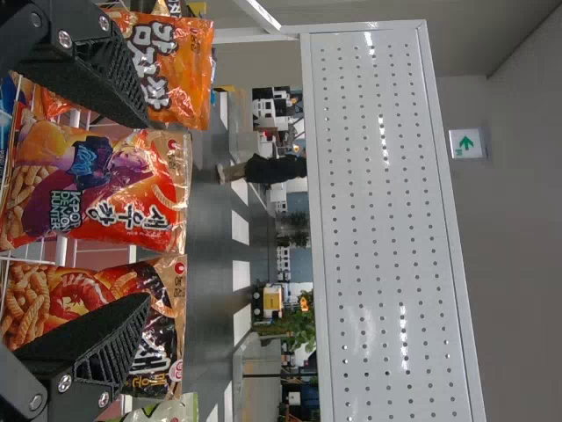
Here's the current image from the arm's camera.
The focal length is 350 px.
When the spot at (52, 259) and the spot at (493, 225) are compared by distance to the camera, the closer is the spot at (52, 259).
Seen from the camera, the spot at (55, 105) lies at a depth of 452 mm.
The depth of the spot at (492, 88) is 2338 mm.
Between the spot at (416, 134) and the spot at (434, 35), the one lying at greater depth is the spot at (434, 35).
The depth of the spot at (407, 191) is 463 mm.
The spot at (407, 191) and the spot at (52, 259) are 481 mm apart.
